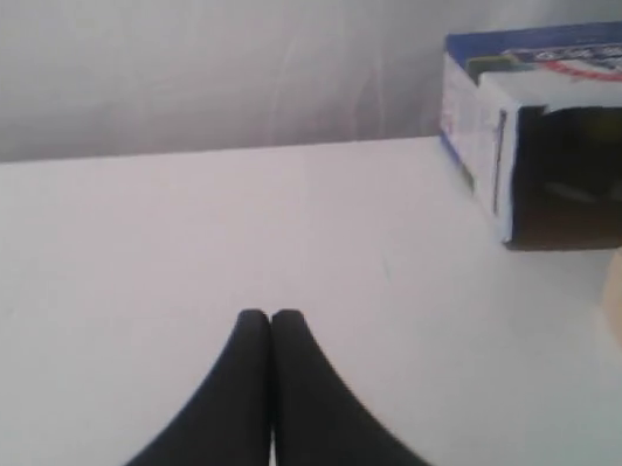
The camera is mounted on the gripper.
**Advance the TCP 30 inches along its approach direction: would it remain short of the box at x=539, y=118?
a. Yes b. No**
b.

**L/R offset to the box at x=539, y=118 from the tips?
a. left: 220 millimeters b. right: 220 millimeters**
b.

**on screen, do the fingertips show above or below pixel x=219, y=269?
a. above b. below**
b.

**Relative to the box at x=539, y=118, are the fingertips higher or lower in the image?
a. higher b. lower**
b.

